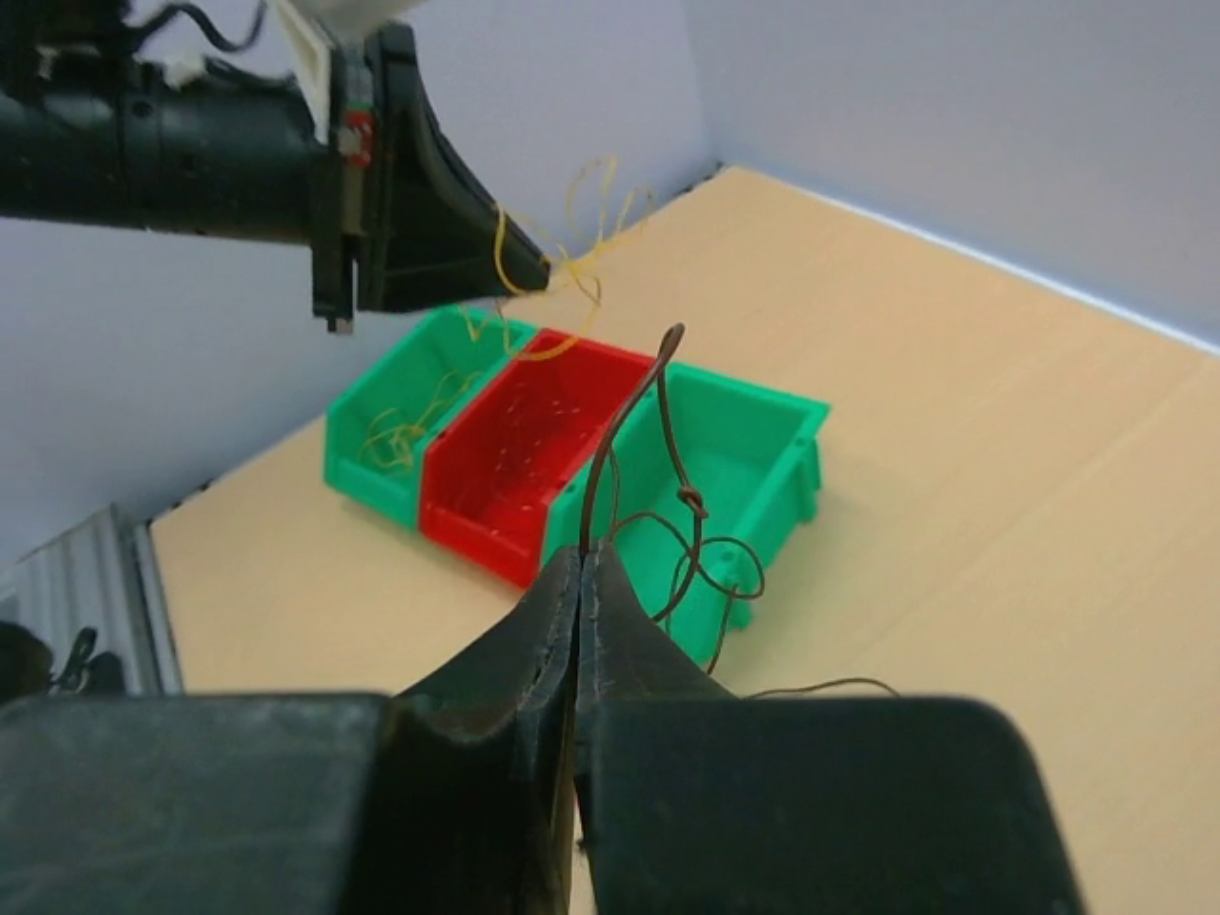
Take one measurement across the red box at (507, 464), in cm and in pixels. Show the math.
True size ≈ 17.9 cm
Edges: (459, 552), (573, 345)
Size in pixels = √((573 - 459)² + (552 - 345)²) = 236 px
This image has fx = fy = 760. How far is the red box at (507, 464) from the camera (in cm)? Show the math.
Depth = focal length · true size / size in pixels = 760 · 17.9 / 236 = 57.6 cm
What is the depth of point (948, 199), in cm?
63.6
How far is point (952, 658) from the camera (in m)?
0.414
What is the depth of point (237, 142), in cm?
24.8
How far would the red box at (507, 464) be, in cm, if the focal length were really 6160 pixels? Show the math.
Depth = focal length · true size / size in pixels = 6160 · 17.9 / 236 = 467.2 cm
